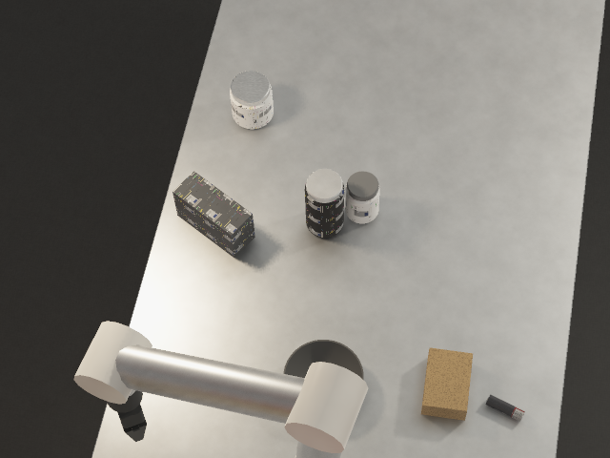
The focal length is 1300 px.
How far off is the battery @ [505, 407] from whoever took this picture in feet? 7.8
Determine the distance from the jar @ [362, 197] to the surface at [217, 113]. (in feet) 1.4
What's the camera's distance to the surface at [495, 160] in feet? 8.7
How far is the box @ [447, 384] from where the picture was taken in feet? 7.8
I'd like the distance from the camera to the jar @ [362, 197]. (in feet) 8.2
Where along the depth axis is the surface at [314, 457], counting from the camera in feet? 6.3
